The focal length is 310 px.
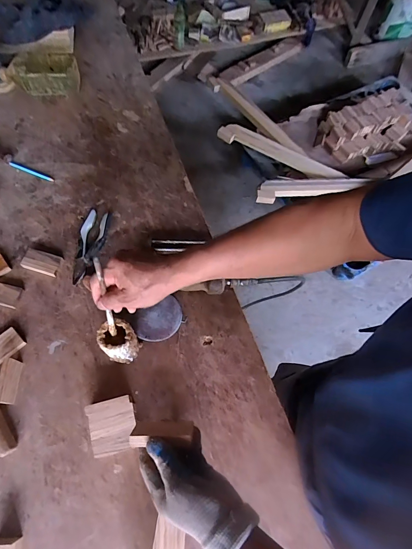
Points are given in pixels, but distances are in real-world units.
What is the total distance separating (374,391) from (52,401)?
0.553m

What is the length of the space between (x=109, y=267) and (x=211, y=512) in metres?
0.326

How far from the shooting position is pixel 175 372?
61.4 cm

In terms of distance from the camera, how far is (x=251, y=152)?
1.707 meters

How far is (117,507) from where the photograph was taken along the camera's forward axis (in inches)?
19.43

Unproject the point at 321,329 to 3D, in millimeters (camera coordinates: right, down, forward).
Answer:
(526, 268, 1443)

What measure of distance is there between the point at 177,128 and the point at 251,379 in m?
1.664

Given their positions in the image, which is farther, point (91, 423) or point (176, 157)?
point (176, 157)

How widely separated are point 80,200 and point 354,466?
76.9cm

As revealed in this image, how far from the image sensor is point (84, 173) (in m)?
0.829

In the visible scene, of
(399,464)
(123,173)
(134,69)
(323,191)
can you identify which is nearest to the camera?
(399,464)

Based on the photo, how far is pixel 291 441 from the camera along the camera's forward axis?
559 millimetres

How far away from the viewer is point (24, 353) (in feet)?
1.982

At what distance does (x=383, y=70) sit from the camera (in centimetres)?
237.6

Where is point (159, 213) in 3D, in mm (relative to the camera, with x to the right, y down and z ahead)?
(-117, -143, 791)

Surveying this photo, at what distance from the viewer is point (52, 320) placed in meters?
0.643

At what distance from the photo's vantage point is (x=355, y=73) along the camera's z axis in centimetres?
227.6

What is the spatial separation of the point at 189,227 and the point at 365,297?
1.128 m

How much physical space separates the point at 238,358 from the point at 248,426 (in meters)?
0.134

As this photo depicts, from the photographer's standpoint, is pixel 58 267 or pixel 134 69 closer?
pixel 58 267

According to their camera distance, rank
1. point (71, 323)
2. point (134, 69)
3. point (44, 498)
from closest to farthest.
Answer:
point (44, 498) → point (71, 323) → point (134, 69)

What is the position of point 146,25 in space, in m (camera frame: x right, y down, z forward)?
(-0.368, -1.459, 2.067)

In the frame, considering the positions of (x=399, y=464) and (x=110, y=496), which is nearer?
(x=399, y=464)
